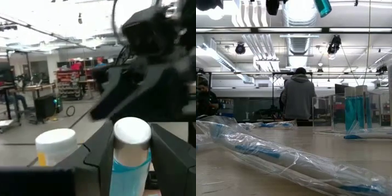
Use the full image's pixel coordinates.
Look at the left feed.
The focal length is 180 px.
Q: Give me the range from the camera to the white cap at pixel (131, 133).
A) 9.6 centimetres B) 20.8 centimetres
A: A) 9.6 centimetres
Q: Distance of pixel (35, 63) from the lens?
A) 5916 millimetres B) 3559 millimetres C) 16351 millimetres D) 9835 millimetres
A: A) 5916 millimetres
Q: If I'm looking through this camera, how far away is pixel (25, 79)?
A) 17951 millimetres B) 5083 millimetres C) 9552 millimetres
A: B) 5083 millimetres
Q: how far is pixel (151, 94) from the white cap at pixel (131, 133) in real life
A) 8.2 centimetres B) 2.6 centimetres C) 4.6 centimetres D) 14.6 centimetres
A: A) 8.2 centimetres
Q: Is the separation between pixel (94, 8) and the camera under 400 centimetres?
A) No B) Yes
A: A) No
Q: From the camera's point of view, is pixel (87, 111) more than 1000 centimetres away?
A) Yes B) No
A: B) No
